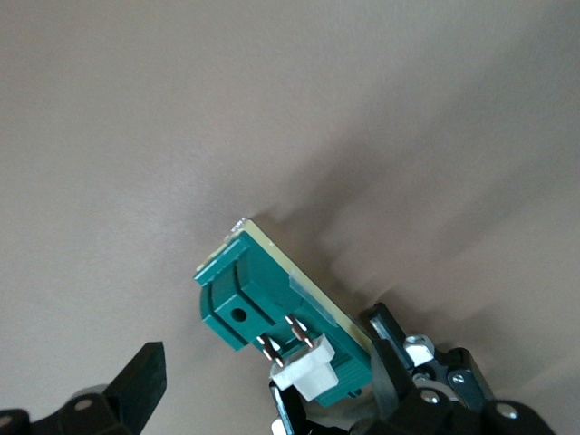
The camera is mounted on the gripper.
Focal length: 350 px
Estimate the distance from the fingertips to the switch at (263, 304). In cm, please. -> 2.3cm
